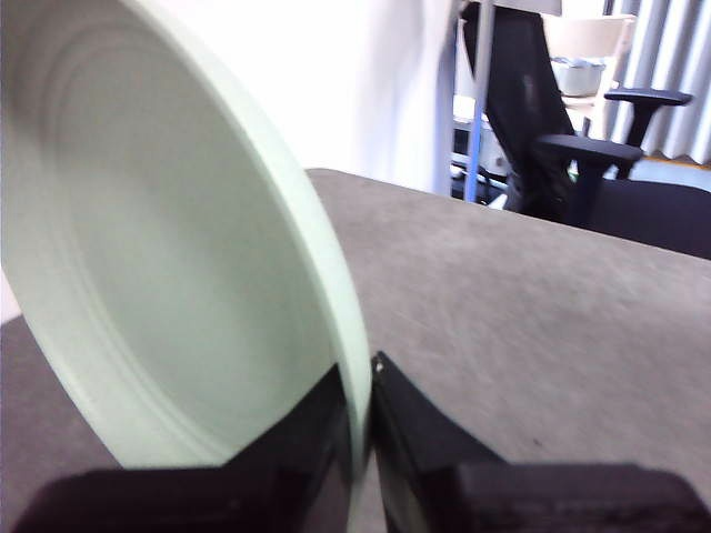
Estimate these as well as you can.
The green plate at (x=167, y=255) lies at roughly 6 in from the camera.
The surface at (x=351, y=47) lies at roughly 38 in from the camera.
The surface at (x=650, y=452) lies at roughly 16 in from the camera.
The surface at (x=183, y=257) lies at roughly 6 in from the camera.
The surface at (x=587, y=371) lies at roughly 19 in from the camera.
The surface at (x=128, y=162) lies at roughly 6 in from the camera.
